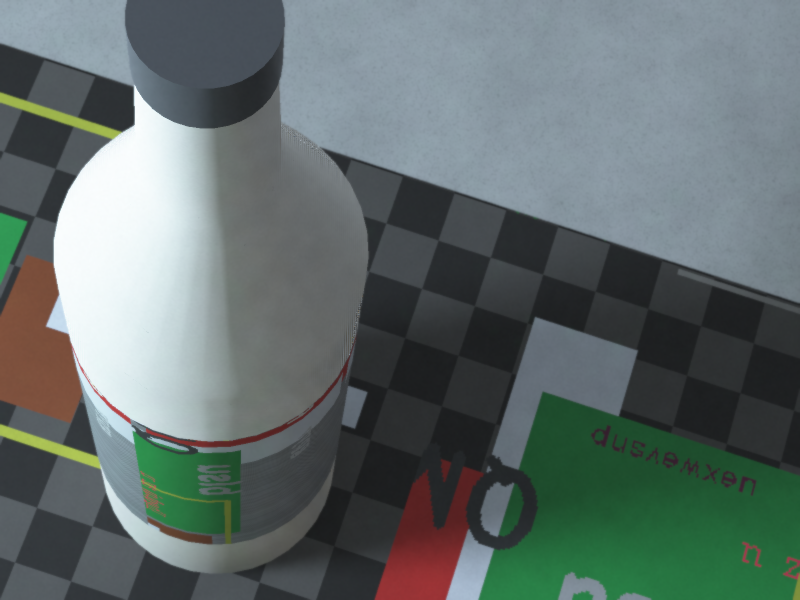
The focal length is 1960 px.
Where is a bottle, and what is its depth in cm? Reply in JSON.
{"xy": [212, 293], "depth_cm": 43.8}
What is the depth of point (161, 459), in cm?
52.0
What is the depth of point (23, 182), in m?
0.679
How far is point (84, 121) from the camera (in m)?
0.689
